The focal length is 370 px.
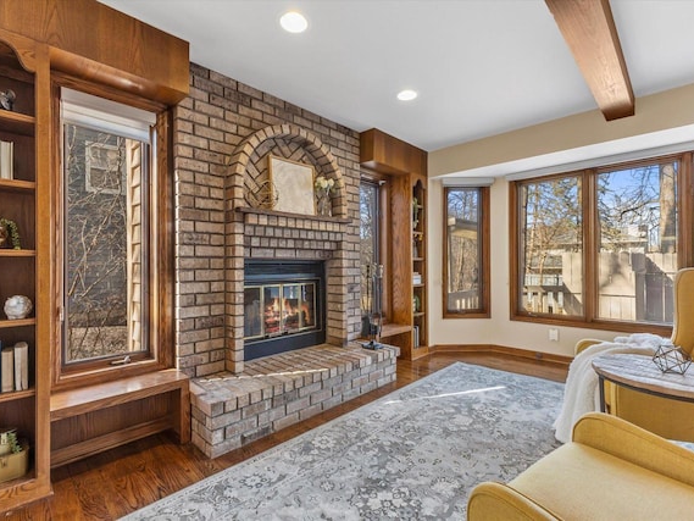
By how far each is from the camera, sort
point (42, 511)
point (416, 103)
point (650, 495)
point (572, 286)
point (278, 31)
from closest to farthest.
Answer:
point (650, 495)
point (42, 511)
point (278, 31)
point (416, 103)
point (572, 286)

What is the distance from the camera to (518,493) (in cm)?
97

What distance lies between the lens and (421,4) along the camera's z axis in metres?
2.00

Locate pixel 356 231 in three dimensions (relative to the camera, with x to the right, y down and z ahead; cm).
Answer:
(10, -31, 382)

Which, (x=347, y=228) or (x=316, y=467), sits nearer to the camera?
(x=316, y=467)

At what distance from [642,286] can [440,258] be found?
2092 mm

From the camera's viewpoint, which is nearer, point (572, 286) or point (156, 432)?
point (156, 432)

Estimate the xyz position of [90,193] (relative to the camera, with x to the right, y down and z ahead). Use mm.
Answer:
(-1641, -429, 2313)

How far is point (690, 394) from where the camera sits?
1.62m

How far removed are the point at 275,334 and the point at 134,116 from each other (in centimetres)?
199

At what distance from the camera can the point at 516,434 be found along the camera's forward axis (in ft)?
8.04

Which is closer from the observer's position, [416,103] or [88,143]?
[88,143]

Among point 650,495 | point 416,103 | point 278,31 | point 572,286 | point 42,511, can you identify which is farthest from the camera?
point 572,286

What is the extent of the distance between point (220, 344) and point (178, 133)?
154cm

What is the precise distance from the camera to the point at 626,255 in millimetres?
3966

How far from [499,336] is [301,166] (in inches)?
130

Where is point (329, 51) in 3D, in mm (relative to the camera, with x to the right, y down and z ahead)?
(-116, -1391, 2440)

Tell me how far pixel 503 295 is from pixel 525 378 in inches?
53.0

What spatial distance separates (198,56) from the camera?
2493mm

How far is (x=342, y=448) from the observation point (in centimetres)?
226

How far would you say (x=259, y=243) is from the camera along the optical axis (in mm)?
2995

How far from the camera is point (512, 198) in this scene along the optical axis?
4.65 metres

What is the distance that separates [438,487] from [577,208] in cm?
366
